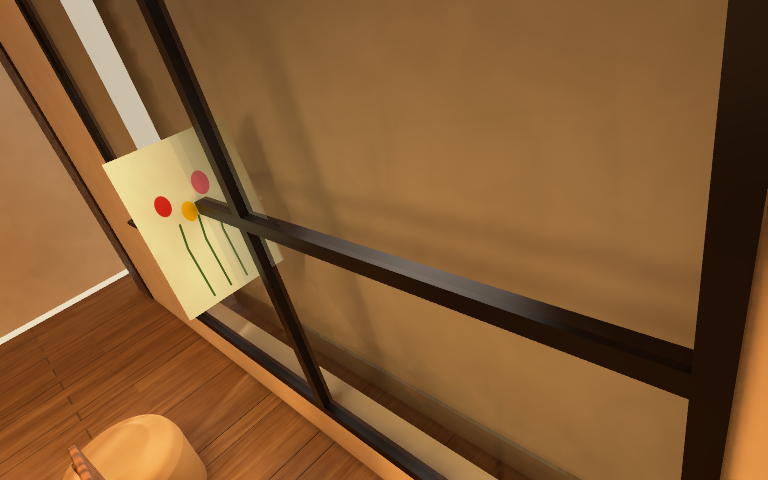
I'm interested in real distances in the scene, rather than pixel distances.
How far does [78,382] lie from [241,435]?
173.2 cm

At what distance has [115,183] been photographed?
1924mm

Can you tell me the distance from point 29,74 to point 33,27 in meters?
0.94

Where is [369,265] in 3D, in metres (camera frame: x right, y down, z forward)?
(-0.041, 0.072, 1.354)

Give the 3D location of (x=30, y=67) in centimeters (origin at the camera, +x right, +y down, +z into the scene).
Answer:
(-233.6, -114.0, 317.3)

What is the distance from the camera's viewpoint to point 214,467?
105.91 inches

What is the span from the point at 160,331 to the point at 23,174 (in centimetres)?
208.9

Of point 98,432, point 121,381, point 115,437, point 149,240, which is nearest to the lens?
point 149,240

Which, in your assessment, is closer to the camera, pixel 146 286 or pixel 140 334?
pixel 140 334

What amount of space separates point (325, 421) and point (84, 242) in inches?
148.88

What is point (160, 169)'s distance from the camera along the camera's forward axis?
203.3cm

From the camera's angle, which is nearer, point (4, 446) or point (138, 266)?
point (4, 446)

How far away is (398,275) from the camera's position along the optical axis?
4.180ft

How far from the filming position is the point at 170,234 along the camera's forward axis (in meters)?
2.12

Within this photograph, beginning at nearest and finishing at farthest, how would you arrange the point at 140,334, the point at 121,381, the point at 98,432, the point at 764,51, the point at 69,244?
the point at 764,51 → the point at 98,432 → the point at 121,381 → the point at 140,334 → the point at 69,244

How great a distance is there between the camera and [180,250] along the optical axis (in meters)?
2.16

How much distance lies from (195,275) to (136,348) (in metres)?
2.14

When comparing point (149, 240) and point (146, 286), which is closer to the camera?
point (149, 240)

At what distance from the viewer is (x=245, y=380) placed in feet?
10.66

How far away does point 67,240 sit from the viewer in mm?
4850

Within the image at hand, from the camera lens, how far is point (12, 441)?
329.3 cm

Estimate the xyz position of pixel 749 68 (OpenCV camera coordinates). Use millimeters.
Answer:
(409, -192, 538)

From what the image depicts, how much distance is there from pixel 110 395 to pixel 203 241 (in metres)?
2.01
